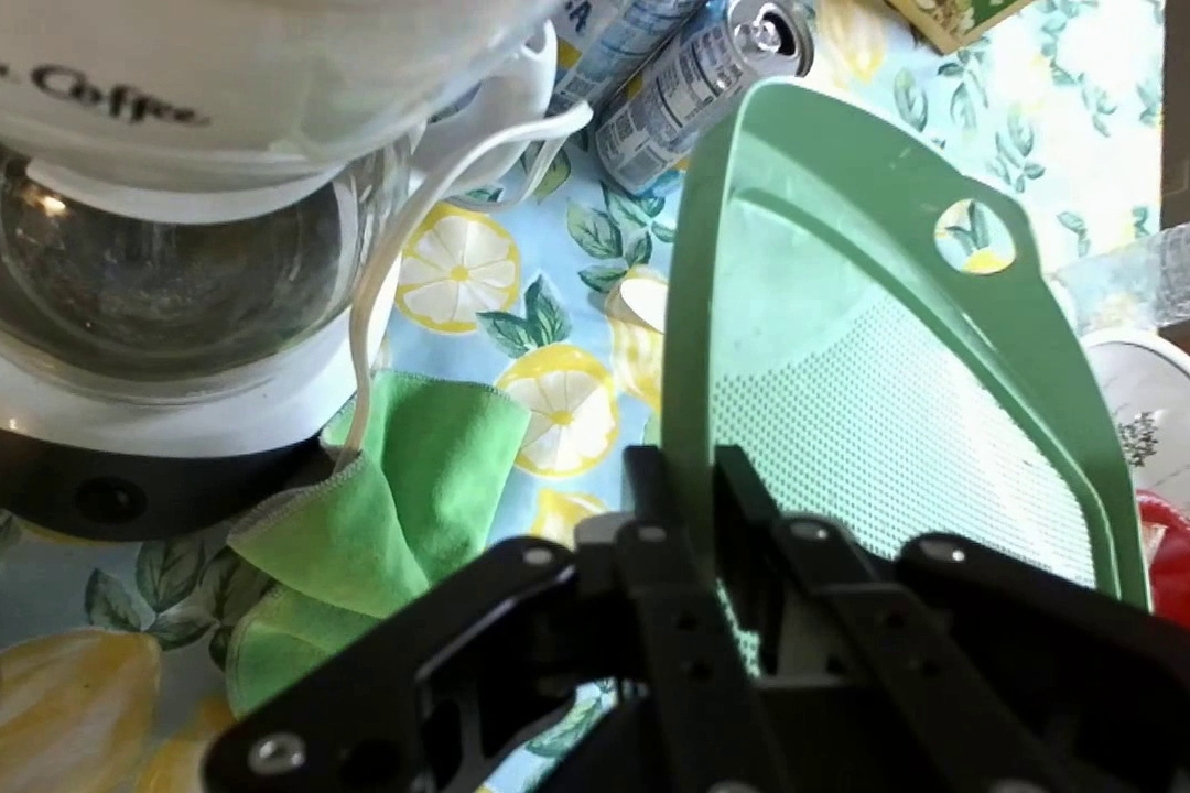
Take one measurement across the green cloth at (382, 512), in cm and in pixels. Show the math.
Actual span ≈ 16.4 cm
Opposite edges: (227, 682), (495, 390)
Span in the image = √((495 - 227)² + (682 - 390)²) = 396 px
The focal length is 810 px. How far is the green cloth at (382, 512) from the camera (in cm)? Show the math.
Distance from the camera = focal length × actual span / span in the image = 810 × 16.4 / 396 = 33.5 cm
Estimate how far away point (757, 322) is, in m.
0.21
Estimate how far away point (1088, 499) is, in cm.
26.7
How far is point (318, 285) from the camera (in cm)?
29.9
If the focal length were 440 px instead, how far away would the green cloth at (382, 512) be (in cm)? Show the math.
Distance from the camera = focal length × actual span / span in the image = 440 × 16.4 / 396 = 18.2 cm
